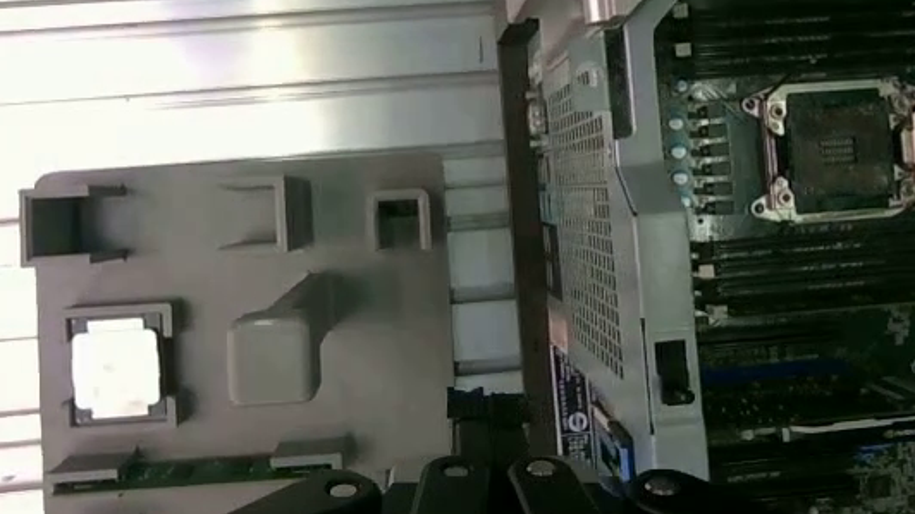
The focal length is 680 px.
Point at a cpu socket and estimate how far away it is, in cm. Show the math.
Position in the image: (847, 143)
Edge pixels: (837, 81), (848, 218)
Size in the image = sqrt((848 - 837)**2 + (218 - 81)**2) = 137 px
Actual size ~ 7.5 cm
Depth = focal length * actual size / size in the image = 680 * 7.5 / 137 = 37.2 cm
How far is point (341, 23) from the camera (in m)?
0.38
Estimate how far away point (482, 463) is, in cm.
11.7
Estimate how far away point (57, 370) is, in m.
0.35
